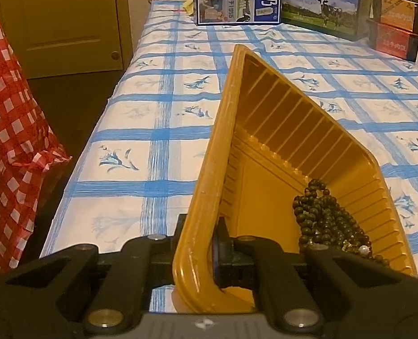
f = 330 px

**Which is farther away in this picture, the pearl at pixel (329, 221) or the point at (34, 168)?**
The point at (34, 168) is the farther one.

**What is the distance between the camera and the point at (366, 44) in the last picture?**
Approximately 87.9 cm.

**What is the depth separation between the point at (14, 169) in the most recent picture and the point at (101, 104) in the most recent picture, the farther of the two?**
Around 95.8 cm deeper.

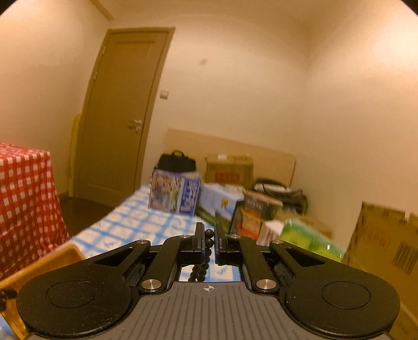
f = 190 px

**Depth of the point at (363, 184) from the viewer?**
I'd estimate 91.2 cm.

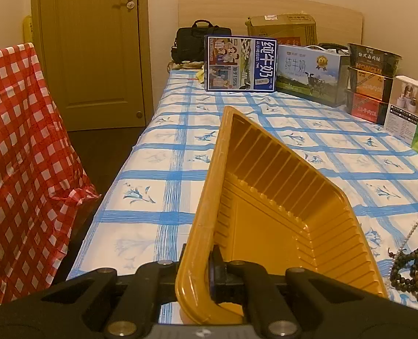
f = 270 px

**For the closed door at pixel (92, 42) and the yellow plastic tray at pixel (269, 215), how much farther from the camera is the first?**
Roughly 140.8 cm.

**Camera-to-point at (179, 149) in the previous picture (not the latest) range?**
The point at (179, 149) in the previous picture (not the latest) sits about 192.9 cm away.

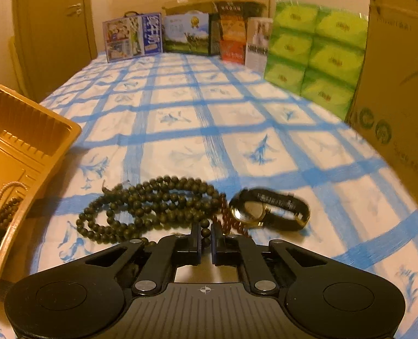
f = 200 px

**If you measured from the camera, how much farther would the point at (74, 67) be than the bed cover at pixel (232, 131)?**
It's 117.3 cm deeper.

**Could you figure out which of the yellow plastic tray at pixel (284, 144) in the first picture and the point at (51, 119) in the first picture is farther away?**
Looks like the point at (51, 119) in the first picture.

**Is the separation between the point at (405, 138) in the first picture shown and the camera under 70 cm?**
Yep

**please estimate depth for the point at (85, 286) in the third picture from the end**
Around 4.8 cm.

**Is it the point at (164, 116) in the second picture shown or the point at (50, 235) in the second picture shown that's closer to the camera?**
Pretty sure it's the point at (50, 235) in the second picture shown.

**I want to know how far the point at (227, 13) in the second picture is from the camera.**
The camera is 171.3 cm from the point at (227, 13) in the second picture.

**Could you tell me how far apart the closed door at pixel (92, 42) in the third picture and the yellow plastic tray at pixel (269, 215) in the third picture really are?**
Roughly 195.8 cm.

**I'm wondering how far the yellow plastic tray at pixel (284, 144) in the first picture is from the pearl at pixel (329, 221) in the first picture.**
Estimated: 9.6 cm.

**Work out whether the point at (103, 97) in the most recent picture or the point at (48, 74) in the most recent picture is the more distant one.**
That would be the point at (48, 74) in the most recent picture.

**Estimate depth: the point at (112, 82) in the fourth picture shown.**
Looks like 53.8 cm.

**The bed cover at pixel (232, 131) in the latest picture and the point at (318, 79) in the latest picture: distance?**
I'd say 27.0 cm.

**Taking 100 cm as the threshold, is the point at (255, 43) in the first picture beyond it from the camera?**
Nope

